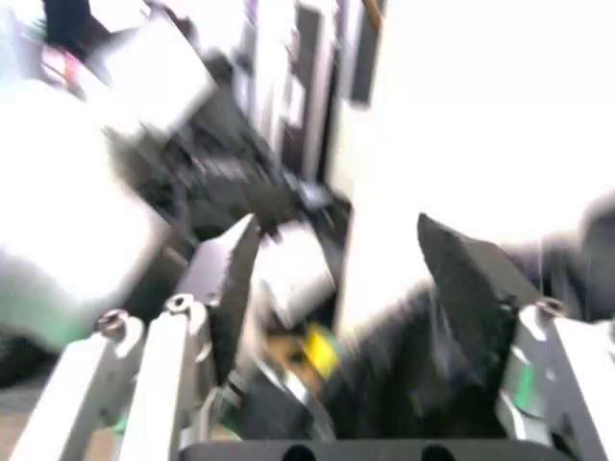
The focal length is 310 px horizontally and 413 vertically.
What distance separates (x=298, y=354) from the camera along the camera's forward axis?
0.64 m

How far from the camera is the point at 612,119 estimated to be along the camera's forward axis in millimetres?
314
